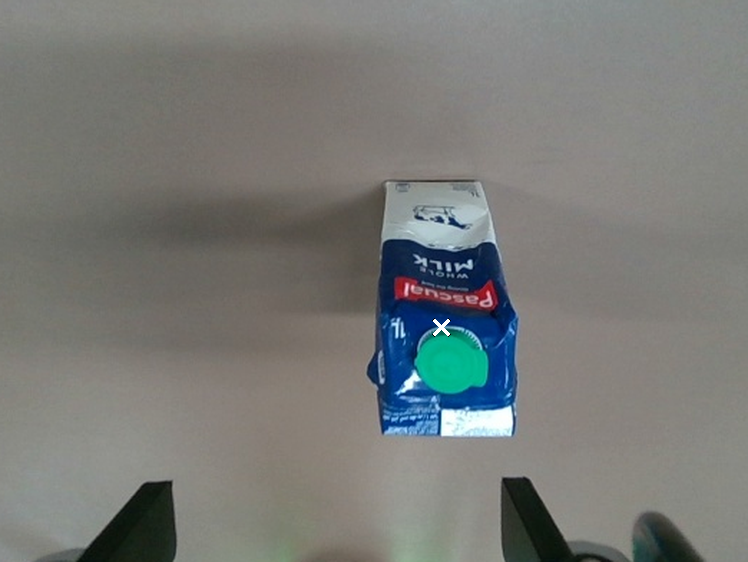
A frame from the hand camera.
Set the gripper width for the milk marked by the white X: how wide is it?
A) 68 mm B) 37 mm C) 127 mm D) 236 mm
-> A) 68 mm
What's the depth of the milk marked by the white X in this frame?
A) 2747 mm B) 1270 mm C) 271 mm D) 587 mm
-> C) 271 mm
